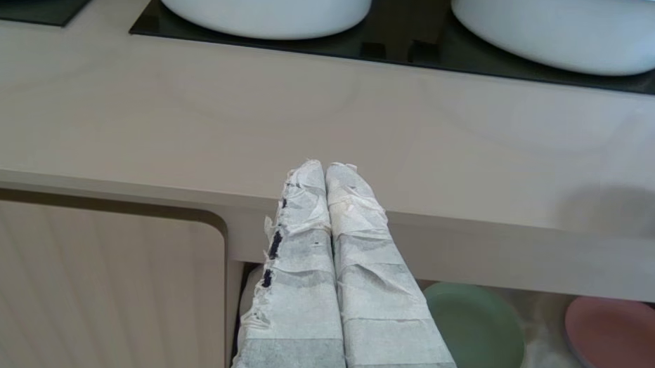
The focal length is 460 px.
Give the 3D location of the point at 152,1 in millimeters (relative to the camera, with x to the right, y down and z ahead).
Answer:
(-251, -262, 650)

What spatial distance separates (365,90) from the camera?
553 mm

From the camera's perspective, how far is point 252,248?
450 mm

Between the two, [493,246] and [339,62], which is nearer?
[493,246]

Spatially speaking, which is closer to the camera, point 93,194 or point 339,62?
point 93,194

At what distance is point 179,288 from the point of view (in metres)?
0.462

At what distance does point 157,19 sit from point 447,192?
1.458ft

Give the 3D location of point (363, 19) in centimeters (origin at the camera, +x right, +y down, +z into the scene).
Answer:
(5.2, -24.5, 70.6)

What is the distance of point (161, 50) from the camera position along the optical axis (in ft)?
1.807

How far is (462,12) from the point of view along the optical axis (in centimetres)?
72.1

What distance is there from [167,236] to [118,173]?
0.073 m

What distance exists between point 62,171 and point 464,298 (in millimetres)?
724

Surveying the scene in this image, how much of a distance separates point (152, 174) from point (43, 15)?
0.350 metres

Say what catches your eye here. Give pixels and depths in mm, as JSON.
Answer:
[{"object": "cabinet door", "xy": [24, 312], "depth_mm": 489}, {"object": "pink plate", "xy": [630, 343], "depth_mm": 845}, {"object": "green plate", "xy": [478, 334], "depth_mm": 820}]

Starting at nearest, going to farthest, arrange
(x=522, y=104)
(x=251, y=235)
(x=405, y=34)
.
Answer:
(x=251, y=235), (x=522, y=104), (x=405, y=34)

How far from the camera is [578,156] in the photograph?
51.3 cm

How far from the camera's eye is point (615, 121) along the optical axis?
0.588m

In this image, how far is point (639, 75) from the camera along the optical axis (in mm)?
702
